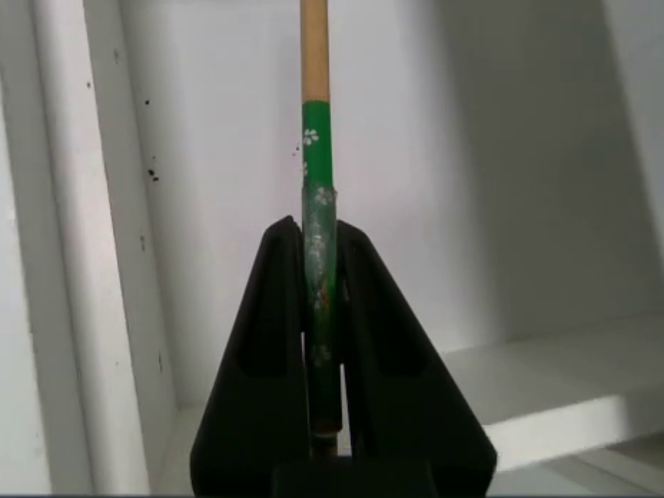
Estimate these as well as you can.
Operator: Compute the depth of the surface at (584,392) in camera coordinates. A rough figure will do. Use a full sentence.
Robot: Looking through the camera, the surface at (584,392) is about 8 in away.
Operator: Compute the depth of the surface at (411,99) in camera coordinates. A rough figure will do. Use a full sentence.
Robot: Looking through the camera, the surface at (411,99) is about 12 in away.
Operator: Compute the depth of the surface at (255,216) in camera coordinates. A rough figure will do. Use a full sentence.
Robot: Looking through the camera, the surface at (255,216) is about 11 in away.
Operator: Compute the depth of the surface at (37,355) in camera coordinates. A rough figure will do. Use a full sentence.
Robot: Looking through the camera, the surface at (37,355) is about 5 in away.
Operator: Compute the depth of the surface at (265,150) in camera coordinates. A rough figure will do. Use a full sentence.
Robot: Looking through the camera, the surface at (265,150) is about 11 in away.
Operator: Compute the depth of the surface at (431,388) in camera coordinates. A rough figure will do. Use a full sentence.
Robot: Looking through the camera, the surface at (431,388) is about 3 in away.
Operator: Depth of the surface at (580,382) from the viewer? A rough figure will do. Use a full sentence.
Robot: From the lens, the surface at (580,382) is about 8 in away.
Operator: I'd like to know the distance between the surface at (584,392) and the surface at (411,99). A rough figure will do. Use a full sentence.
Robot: The vector from the surface at (584,392) to the surface at (411,99) has a length of 8 in.
